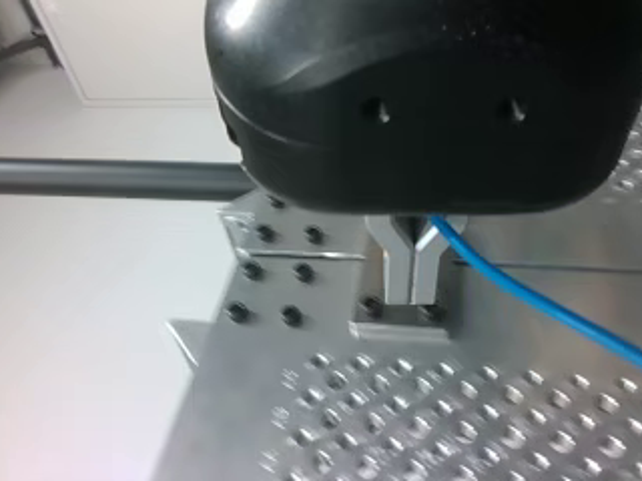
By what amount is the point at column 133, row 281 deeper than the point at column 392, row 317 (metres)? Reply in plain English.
By about 1.04 m.
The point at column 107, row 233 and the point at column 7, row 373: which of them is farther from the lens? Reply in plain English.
It would be the point at column 107, row 233.
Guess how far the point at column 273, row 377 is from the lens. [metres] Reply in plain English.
Its depth is about 0.29 m.
